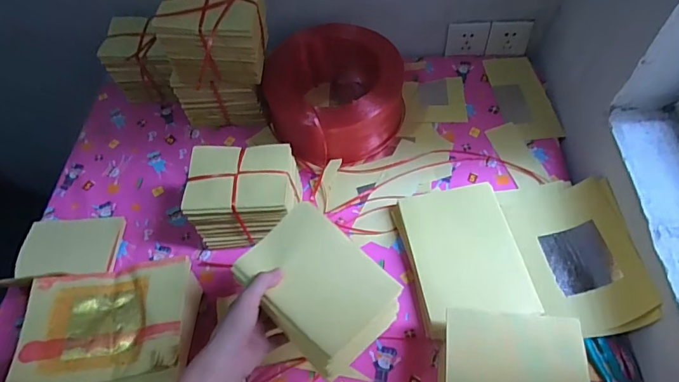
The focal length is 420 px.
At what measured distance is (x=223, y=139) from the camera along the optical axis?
0.884m

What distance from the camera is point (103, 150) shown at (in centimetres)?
84.8

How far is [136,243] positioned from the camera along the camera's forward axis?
75.0 cm

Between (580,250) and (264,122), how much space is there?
61.4 centimetres

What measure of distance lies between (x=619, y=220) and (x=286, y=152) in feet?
1.702

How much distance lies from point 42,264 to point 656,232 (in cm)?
96.0

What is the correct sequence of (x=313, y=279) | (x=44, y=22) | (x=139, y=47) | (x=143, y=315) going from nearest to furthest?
(x=313, y=279) < (x=143, y=315) < (x=139, y=47) < (x=44, y=22)

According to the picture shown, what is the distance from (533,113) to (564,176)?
0.150m

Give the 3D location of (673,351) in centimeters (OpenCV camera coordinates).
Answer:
(40.6, 19.6, 51.5)

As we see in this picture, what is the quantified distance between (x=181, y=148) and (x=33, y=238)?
0.971 ft

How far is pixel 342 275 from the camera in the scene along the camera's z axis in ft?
1.636

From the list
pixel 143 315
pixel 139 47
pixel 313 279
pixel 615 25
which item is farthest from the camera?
pixel 139 47

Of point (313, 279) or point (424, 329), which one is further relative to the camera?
point (424, 329)

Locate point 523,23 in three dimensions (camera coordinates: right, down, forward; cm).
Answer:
(37.7, -34.5, 87.0)

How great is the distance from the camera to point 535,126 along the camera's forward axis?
0.816 metres

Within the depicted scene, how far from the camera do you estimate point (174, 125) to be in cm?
88.0

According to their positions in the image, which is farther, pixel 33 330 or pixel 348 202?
pixel 348 202

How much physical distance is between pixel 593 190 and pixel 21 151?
1683mm

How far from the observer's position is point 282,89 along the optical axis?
786 millimetres

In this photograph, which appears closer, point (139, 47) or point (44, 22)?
point (139, 47)

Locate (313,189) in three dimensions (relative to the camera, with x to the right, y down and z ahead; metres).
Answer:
(-0.049, -0.003, 0.781)

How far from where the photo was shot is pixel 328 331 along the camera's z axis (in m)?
0.480

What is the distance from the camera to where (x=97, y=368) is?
0.560m
